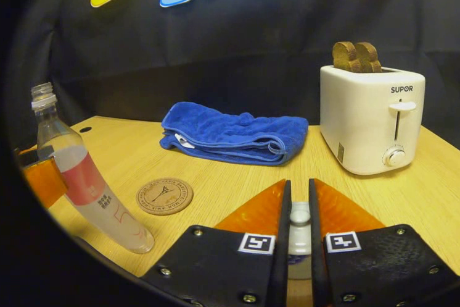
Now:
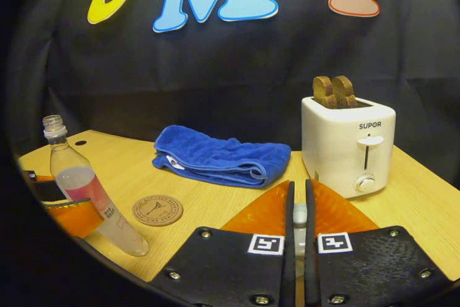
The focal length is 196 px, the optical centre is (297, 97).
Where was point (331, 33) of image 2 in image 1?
[347, 3]
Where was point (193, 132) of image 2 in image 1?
[203, 108]
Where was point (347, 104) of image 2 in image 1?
[372, 70]
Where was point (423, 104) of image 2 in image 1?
[443, 79]
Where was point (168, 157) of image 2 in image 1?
[177, 136]
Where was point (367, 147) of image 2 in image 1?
[398, 115]
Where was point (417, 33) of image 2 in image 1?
[434, 7]
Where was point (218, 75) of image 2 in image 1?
[230, 46]
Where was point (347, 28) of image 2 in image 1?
[363, 0]
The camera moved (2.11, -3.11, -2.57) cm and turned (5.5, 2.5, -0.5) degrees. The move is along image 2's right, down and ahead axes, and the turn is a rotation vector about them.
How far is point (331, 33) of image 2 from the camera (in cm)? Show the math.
In image 1: (347, 3)
Lens distortion: too large to triangulate
Depth ≈ 46.9 cm
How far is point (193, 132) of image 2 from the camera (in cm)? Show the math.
In image 1: (203, 108)
Lens distortion: too large to triangulate
Depth ≈ 46.2 cm
